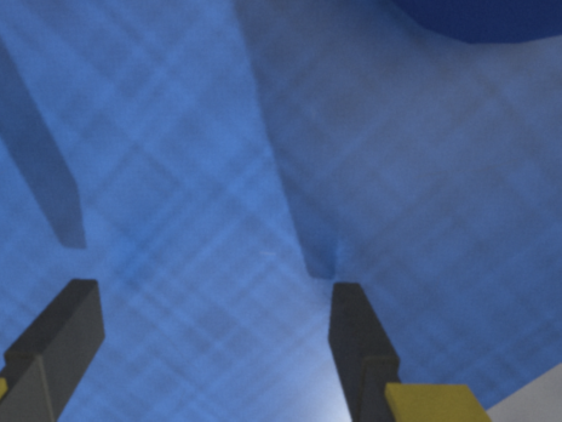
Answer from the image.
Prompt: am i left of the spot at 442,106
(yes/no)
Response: Yes.

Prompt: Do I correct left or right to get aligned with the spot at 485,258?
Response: right

